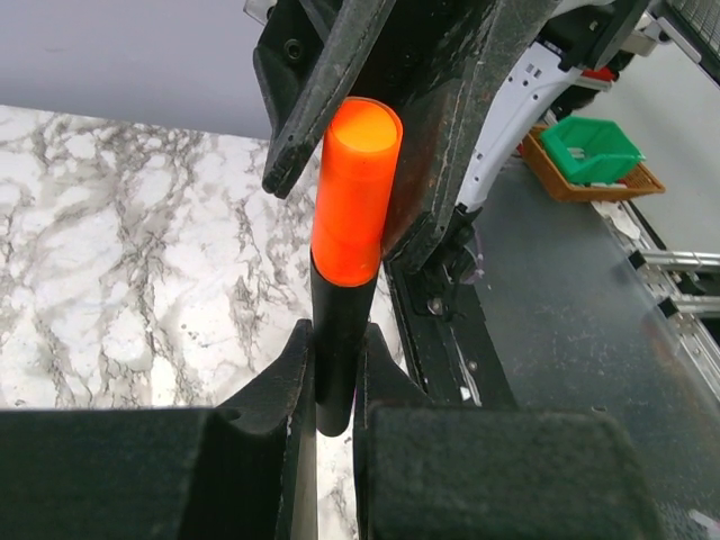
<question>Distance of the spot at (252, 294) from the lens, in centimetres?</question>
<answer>Approximately 57.2 centimetres.</answer>
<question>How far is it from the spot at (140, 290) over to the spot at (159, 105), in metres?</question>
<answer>roughly 0.365 metres</answer>
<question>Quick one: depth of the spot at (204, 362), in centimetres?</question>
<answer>50.0 centimetres, roughly.</answer>
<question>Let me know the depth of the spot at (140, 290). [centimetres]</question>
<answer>Roughly 52.9 centimetres from the viewpoint.</answer>
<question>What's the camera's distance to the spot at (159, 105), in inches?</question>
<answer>Somewhere near 28.5 inches.</answer>
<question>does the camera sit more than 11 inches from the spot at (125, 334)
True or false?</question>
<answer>true</answer>
